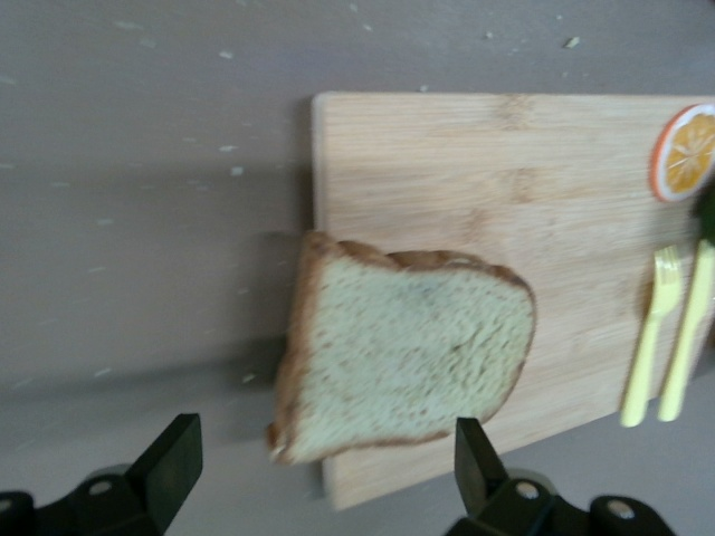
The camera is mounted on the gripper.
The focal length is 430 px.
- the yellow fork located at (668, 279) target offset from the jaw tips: 0.222 meters to the right, 0.038 meters up and 0.131 meters forward
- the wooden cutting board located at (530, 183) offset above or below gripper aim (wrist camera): 0.097 meters up
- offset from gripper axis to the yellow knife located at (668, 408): 0.274 meters to the right and 0.080 meters down
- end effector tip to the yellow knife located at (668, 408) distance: 0.342 meters
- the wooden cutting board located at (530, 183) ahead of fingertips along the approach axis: 0.077 meters
